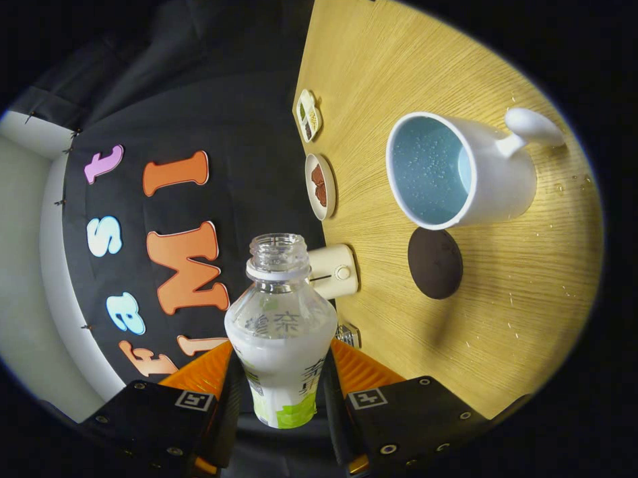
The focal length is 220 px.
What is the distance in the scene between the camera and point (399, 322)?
317mm

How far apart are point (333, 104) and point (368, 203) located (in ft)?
0.814

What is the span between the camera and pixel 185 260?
0.662m

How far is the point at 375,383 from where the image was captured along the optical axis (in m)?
0.082

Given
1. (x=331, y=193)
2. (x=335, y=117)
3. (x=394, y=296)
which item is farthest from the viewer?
(x=331, y=193)

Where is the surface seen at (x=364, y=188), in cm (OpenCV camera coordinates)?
(8.1, -9.9, 36.6)

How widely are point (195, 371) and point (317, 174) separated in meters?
0.558

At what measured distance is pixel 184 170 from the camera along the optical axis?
2.224ft

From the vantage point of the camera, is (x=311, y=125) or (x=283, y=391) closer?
(x=283, y=391)

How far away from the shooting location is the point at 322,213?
0.606m

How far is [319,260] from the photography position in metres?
0.437

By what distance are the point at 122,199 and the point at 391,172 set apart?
98.2 cm

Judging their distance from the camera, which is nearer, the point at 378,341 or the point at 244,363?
the point at 244,363

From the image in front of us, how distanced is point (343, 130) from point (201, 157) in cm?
58.4

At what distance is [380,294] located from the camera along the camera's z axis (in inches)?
14.67

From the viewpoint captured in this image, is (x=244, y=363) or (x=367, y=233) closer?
(x=244, y=363)

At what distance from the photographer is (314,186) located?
2.047ft

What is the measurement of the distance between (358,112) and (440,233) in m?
0.251

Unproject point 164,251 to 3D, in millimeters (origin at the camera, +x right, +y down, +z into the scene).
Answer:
(-544, 48, 647)

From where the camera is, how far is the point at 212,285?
26.81 inches

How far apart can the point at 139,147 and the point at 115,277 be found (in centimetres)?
66.7

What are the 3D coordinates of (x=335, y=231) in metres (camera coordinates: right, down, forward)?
(0.042, -0.020, 0.545)

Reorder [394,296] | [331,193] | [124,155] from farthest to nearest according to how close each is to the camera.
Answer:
[124,155]
[331,193]
[394,296]
